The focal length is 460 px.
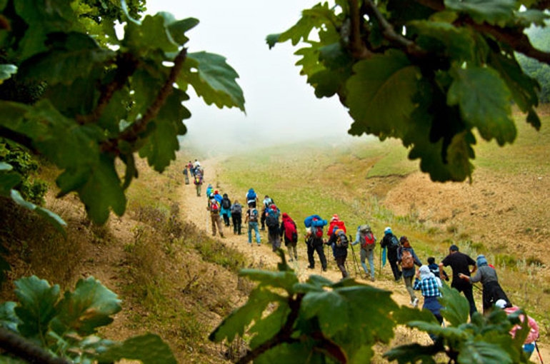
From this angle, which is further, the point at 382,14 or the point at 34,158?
the point at 34,158

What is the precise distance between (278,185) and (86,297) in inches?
1469

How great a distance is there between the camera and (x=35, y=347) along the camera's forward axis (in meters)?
0.94

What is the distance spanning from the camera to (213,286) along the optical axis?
8.97 m

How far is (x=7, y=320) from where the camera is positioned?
4.25 feet

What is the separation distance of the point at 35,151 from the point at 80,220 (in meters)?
8.17

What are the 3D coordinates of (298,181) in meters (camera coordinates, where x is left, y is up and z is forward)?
(-2.04, 0.03, 40.84)

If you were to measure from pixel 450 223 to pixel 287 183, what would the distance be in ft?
48.2

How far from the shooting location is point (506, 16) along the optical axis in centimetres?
76

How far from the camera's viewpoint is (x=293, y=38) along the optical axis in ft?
3.93

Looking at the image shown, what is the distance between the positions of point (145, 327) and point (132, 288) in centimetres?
94

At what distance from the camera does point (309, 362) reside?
0.88 meters

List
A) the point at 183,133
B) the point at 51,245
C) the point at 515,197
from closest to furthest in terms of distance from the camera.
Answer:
the point at 183,133
the point at 51,245
the point at 515,197

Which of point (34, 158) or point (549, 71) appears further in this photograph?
point (549, 71)

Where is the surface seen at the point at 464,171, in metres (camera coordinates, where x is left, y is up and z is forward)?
(-0.35, 0.02, 0.86)

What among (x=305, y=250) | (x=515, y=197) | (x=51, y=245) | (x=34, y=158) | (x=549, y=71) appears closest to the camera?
(x=51, y=245)

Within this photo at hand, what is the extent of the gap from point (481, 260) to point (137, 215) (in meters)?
7.81

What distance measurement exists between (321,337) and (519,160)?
3802cm

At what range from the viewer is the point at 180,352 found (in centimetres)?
611

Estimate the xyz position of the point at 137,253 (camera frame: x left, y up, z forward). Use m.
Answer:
(2.41, -1.26, 8.15)

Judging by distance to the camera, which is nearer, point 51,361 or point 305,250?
point 51,361

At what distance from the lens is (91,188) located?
918mm

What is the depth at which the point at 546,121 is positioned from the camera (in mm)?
38531
